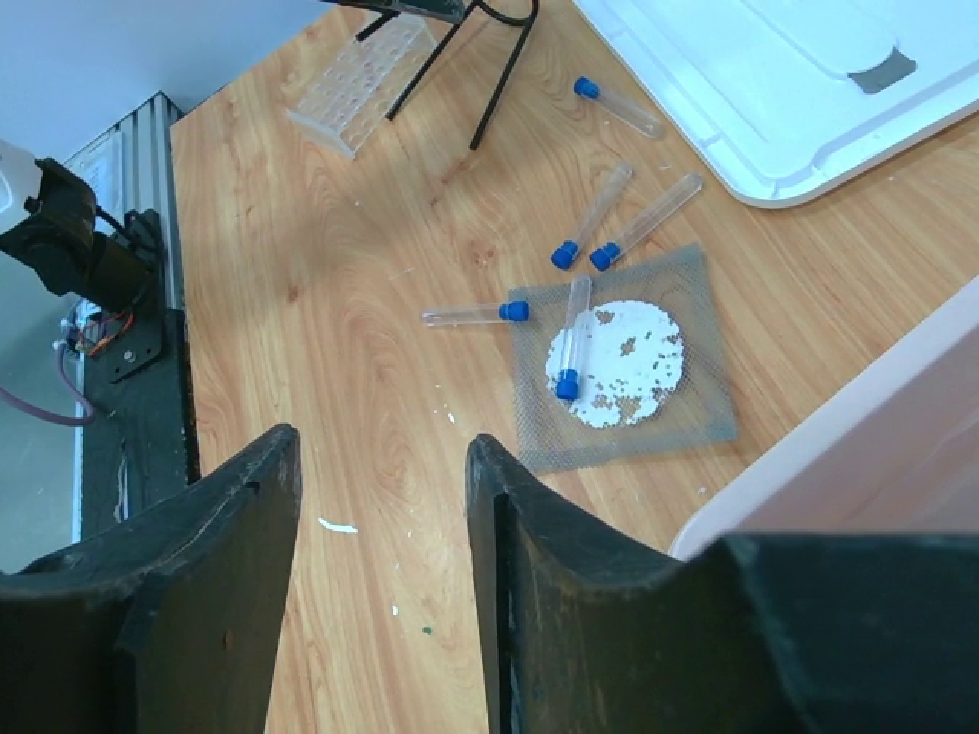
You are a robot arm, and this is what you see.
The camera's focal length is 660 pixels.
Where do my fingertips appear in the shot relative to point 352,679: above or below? above
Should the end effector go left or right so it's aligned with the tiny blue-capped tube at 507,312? right
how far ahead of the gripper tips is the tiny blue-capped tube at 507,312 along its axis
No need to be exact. approx. 22 cm
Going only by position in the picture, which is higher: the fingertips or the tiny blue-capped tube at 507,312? the tiny blue-capped tube at 507,312
